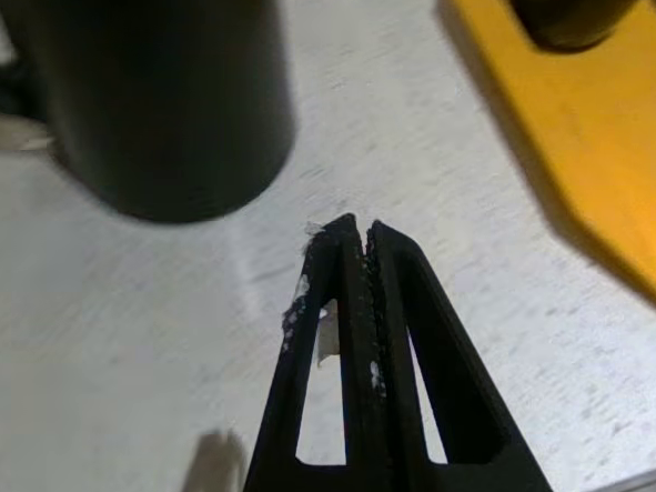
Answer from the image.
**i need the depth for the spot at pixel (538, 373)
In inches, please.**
13.8 in

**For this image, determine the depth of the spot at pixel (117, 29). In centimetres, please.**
26.4 cm

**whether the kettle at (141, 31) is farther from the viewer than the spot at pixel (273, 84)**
no

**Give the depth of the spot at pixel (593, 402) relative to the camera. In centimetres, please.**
34.3 cm

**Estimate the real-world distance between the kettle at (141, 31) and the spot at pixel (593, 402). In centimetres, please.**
26.0 cm

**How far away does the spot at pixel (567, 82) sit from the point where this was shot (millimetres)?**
436 mm

